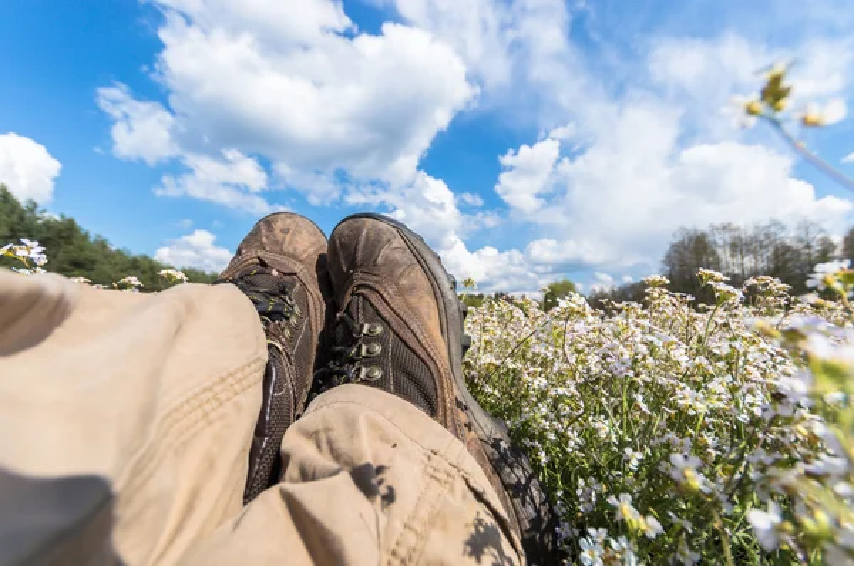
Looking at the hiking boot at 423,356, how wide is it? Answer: 11.1 centimetres.
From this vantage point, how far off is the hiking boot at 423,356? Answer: 35.7 centimetres.
